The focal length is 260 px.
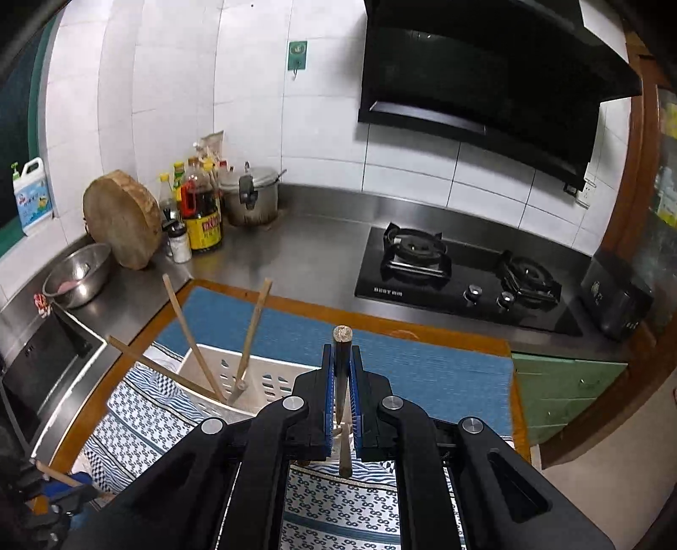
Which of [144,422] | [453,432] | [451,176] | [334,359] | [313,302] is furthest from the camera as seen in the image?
[451,176]

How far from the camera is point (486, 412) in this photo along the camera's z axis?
1.136ft

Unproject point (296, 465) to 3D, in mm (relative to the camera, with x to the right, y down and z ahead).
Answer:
(-54, 235, 284)

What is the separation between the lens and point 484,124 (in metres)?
0.629

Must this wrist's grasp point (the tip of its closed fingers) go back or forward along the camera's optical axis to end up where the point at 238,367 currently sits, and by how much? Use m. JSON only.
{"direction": "forward", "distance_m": 0.143}

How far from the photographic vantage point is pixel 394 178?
881 millimetres

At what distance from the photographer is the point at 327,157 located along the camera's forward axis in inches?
34.92

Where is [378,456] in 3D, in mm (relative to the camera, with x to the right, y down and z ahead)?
(12, 51, 66)

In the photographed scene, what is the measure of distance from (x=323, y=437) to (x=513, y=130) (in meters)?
0.981

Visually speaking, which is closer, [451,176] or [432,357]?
[432,357]

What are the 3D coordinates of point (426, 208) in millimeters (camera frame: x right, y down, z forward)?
(330, -295, 894)

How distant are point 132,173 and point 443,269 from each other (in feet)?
3.301

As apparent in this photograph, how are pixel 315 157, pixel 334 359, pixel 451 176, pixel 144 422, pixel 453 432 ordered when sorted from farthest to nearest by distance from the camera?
pixel 315 157 > pixel 451 176 > pixel 144 422 > pixel 334 359 > pixel 453 432

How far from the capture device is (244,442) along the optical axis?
2.66 inches

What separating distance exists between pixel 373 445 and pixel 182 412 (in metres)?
0.386

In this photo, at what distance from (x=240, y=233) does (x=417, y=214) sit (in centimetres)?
64.6

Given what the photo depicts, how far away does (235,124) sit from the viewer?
85.4 centimetres

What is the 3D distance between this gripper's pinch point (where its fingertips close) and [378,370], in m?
0.310

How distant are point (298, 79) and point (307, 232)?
59.2 centimetres

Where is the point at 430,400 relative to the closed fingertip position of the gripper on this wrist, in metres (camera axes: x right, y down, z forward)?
(0.148, 0.144, 0.240)

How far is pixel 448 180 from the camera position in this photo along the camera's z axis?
83.5cm

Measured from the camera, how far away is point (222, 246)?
30.22 inches

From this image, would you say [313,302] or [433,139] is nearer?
[313,302]

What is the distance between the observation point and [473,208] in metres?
0.868

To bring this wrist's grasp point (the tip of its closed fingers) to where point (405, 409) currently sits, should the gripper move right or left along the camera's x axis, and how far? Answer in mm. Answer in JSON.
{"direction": "right", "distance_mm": 21}

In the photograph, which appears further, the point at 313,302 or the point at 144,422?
the point at 313,302

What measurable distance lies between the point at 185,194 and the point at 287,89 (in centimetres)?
54.3
